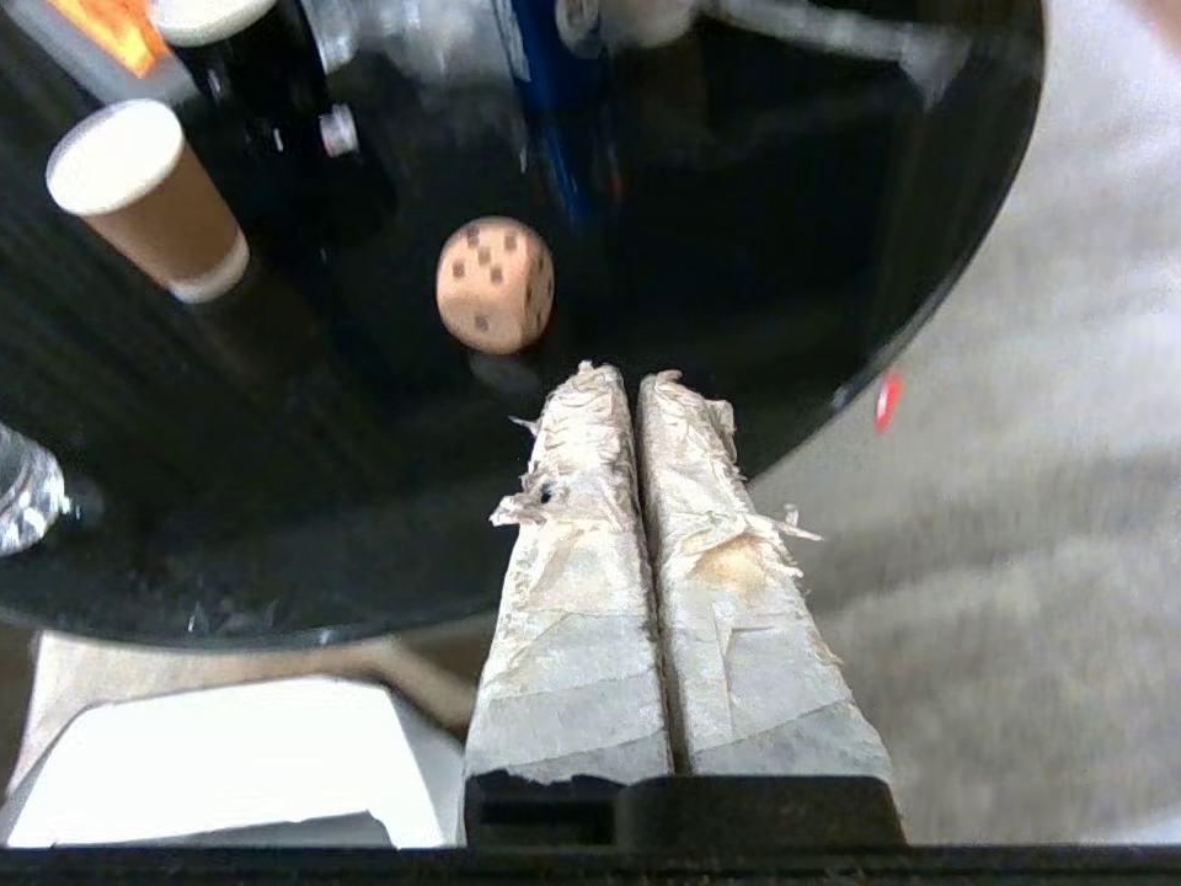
Q1. Which way, left or right, should the die be dragged across the image to reach the brown paper cup?
A1. left

Q2. Would the gripper, opening to 10 centimetres, be wide enough for the die? Answer yes or no.
A2. yes

